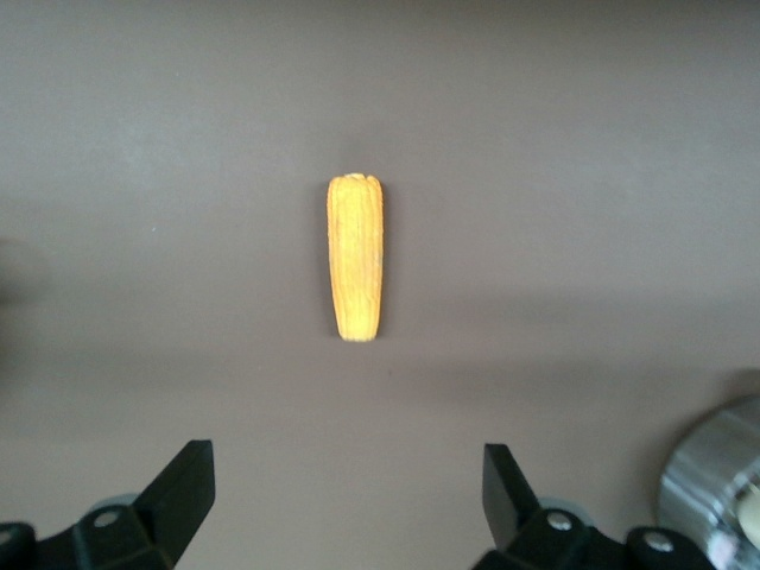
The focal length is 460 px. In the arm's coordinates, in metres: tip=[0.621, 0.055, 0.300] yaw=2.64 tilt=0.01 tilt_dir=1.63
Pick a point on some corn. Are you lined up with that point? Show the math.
Corn: pixel (354, 195)
Spot straight below the gripper: (367, 315)
Error right in the picture ≈ -0.009 m
Error up in the picture ≈ 0.109 m
Picture right, in the arm's axes = (cos(yaw), sin(yaw)) = (cos(2.64), sin(2.64)) = (-0.877, 0.481)
Picture up, in the arm's axes = (-sin(yaw), cos(yaw)) = (-0.481, -0.877)
Move = error right × picture right + error up × picture up = -0.009 × (-0.877, 0.481) + 0.109 × (-0.481, -0.877) = (-0.045, -0.100) m
Goal = tip + move = (0.621, 0.055) + (-0.045, -0.100) = (0.576, -0.045) m
Distance to move = √((-0.045)² + (-0.100)²) = 0.110 m
Lined up (within 0.02 m)? 0.110 ≥ 0.02, so no
